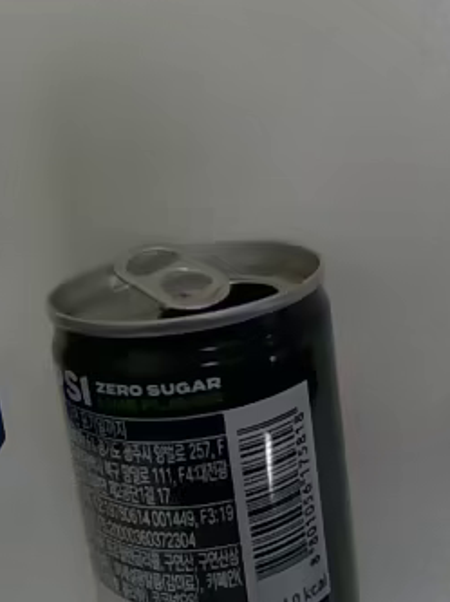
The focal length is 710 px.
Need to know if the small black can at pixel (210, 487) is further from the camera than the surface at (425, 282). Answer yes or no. No.
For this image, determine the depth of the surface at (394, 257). 15.6cm.
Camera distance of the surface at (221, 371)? 11.7cm.
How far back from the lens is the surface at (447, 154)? 14.7cm.
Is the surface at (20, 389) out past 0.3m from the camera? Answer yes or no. No.
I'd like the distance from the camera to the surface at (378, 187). 15.2cm.
